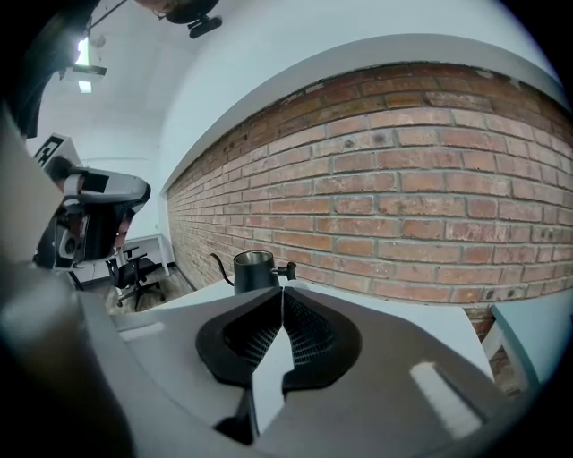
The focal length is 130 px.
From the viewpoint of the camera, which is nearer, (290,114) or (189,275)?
(290,114)

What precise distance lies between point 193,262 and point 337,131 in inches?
63.53

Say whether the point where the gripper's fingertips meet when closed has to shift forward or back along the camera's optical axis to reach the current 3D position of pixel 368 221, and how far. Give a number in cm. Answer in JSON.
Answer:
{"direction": "forward", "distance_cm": 21.7}

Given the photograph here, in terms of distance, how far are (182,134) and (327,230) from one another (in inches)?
47.92

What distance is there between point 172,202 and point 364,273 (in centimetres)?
235.6

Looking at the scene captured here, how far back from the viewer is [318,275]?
430 millimetres

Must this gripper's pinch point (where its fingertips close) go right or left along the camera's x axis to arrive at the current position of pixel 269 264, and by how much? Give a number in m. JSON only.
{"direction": "left", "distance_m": 0.033}

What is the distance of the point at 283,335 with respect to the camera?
0.245 metres

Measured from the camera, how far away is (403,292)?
0.278 m

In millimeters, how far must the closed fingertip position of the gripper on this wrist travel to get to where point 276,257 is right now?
433

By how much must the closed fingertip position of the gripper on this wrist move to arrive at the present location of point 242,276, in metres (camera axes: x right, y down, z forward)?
(-0.094, 0.068, 0.185)

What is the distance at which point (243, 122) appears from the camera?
0.553m

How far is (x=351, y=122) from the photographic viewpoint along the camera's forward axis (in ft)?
0.998

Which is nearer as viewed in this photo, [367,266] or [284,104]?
[367,266]

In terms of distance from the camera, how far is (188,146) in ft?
2.215

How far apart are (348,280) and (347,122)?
46.5 cm

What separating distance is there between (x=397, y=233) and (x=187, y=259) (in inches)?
75.15

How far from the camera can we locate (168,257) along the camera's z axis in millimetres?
2042

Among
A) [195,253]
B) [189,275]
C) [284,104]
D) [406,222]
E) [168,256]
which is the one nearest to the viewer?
[406,222]

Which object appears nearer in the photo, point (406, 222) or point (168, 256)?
point (406, 222)

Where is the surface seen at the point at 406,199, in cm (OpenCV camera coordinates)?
(29.3, -6.2, 26.1)

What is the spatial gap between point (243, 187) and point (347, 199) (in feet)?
1.482

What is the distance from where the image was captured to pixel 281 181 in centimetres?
47.0

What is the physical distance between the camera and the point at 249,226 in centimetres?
60.7

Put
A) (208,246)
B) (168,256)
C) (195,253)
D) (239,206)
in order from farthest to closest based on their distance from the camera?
(168,256) → (195,253) → (208,246) → (239,206)

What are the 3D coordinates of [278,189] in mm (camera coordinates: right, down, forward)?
(-26, -129, 481)

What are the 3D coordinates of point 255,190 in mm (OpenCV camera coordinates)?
(-128, -142, 554)
